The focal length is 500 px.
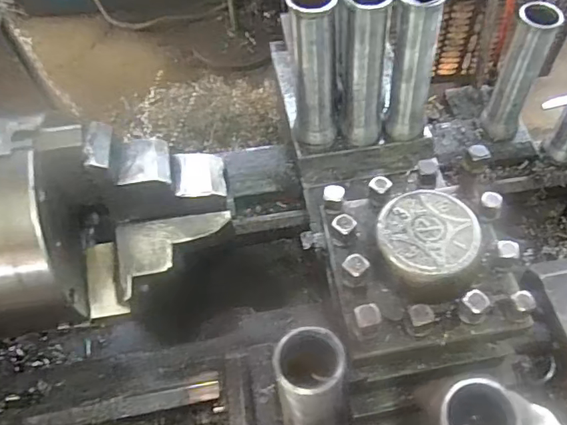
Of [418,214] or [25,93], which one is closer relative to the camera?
[418,214]

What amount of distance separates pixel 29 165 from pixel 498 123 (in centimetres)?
58.7

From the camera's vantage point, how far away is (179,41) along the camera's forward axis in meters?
2.30

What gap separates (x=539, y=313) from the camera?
0.48 m

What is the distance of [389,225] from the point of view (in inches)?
15.36

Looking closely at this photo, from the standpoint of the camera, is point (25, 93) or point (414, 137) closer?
point (414, 137)

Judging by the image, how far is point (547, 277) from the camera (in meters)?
0.47

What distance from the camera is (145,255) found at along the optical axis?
1.616 ft

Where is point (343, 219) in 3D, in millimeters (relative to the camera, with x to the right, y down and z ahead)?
(52, 7, 407)

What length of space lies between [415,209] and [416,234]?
0.077 ft

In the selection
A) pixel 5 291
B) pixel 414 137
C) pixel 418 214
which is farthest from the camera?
pixel 414 137

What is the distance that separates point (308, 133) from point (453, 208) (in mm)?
291

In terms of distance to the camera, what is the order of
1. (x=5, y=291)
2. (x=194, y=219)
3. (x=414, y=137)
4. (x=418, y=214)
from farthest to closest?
(x=414, y=137), (x=194, y=219), (x=5, y=291), (x=418, y=214)

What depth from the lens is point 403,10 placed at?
53.7cm

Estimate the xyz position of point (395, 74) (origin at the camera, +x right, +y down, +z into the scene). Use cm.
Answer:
(13.8, -16.4, 59.8)

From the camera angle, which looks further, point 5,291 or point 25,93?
point 25,93

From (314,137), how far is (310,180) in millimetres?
56

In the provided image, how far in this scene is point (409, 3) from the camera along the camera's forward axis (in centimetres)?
52.7

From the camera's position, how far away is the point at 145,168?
485 mm

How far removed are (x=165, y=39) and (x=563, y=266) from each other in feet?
7.01

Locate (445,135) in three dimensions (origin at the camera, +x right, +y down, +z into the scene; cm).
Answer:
(24.6, -11.3, 73.0)

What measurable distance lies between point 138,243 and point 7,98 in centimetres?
52.5

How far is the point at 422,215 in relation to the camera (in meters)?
0.39
